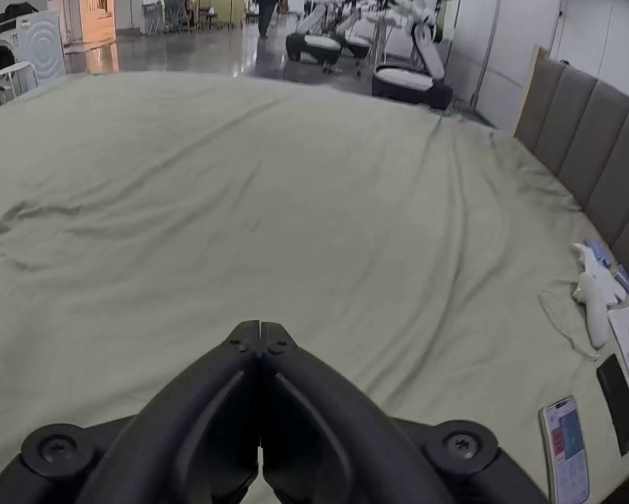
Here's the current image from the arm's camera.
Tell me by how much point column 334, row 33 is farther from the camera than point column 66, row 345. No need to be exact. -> The offset in depth of point column 334, row 33 relative to point column 66, row 345 is 373 cm.
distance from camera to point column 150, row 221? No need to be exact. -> From the lens, point column 150, row 221 is about 33 cm away.
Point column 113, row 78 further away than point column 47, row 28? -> no
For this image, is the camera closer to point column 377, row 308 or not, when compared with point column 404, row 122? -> yes
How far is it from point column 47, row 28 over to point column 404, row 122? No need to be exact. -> A string stretched from point column 47, row 28 to point column 404, row 122 would measure 302 cm.
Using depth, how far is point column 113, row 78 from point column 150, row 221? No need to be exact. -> The estimated distance from point column 150, row 221 to point column 113, row 78 is 86 cm.
